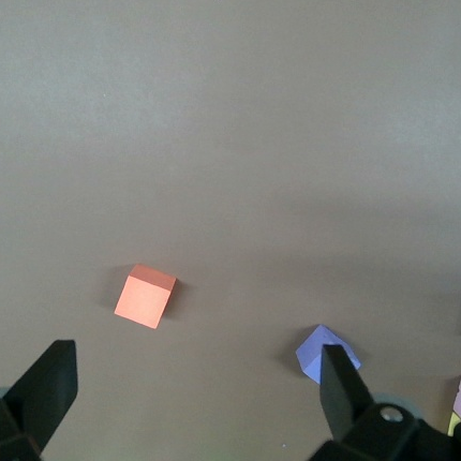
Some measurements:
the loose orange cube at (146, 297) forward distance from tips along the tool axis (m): 0.396
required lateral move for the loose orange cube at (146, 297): left
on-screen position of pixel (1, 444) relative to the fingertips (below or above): below
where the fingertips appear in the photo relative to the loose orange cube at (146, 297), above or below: below
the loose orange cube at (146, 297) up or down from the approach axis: down
